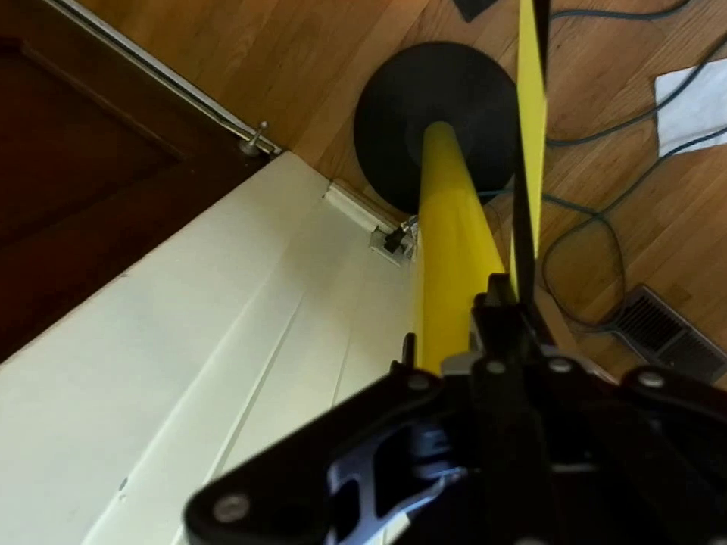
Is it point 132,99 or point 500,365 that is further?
point 132,99

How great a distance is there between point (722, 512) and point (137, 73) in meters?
1.237

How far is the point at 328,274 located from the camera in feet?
2.916

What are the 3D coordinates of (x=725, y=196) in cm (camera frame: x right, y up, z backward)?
(78.3, 16.5, -115.1)

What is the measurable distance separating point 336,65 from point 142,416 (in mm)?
889

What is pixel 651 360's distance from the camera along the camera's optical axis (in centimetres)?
129.6

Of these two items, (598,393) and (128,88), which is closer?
(598,393)

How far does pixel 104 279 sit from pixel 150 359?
0.141 m

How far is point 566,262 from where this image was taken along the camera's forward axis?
4.112ft

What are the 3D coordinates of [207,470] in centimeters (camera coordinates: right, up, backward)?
(-12.3, -15.8, -44.9)

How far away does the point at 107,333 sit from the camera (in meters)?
0.487

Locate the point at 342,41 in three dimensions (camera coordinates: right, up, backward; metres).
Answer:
(-0.041, 0.466, -1.124)

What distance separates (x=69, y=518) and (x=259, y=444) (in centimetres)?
17.8

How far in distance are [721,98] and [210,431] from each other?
115.1cm

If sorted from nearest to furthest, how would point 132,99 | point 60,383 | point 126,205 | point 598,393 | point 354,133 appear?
point 598,393
point 60,383
point 126,205
point 132,99
point 354,133

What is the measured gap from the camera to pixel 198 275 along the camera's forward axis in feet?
2.107

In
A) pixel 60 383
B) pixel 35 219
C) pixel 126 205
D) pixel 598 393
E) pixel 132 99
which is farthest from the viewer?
pixel 132 99

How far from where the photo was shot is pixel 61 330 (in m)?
0.458

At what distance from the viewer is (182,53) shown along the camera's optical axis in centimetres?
117.1

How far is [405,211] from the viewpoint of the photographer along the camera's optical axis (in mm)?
1239

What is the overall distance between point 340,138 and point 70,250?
2.326 ft

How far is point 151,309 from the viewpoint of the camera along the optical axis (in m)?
0.546
